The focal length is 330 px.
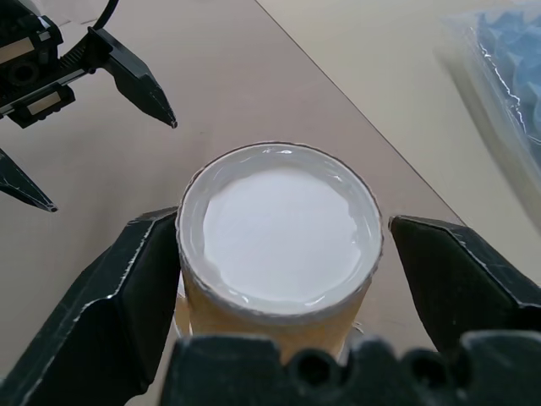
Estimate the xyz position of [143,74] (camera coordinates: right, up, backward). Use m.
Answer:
(-0.073, 0.073, -0.194)

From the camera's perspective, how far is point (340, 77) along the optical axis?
0.420 metres

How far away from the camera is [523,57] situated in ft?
1.142

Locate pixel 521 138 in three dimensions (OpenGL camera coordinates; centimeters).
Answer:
(23.9, 5.9, -31.7)

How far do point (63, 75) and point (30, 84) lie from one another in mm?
19

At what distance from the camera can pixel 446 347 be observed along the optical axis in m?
0.073

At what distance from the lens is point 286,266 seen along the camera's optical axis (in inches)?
3.13

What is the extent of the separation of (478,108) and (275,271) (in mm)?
421

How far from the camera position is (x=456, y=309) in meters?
0.071

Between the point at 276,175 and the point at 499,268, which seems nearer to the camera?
the point at 499,268

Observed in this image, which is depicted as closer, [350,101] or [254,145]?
[254,145]

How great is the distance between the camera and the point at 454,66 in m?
0.441

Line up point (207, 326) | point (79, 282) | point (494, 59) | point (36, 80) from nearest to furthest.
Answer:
point (79, 282), point (207, 326), point (36, 80), point (494, 59)

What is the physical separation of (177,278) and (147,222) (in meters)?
0.020

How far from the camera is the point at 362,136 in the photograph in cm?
36.0

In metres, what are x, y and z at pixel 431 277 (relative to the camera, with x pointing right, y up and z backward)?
(0.039, -0.018, -0.081)

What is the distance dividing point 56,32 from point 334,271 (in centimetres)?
19.6

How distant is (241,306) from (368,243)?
34mm

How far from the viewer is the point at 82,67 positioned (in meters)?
0.205

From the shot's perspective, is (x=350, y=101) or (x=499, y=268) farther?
(x=350, y=101)

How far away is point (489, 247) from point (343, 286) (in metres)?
0.031

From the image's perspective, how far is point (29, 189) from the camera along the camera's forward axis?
168 millimetres

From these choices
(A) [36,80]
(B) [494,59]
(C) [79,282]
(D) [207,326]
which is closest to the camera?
(C) [79,282]
